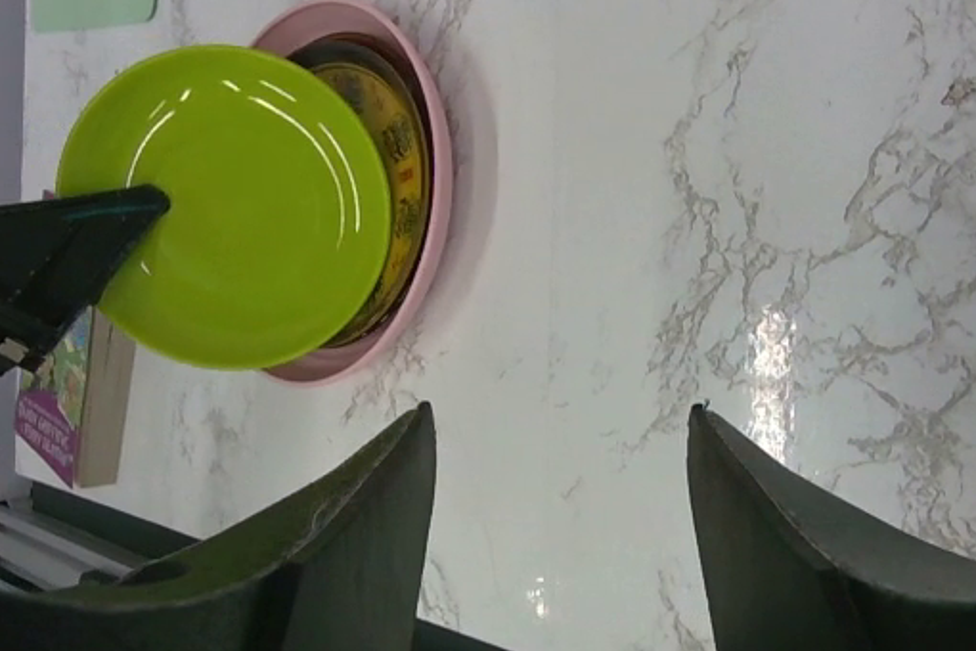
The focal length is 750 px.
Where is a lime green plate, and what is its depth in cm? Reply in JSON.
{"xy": [265, 255], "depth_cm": 36.6}
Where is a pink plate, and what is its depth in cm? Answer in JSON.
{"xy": [326, 16], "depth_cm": 37.5}
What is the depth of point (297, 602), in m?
0.073
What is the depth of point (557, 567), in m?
0.322
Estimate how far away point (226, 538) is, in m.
0.086
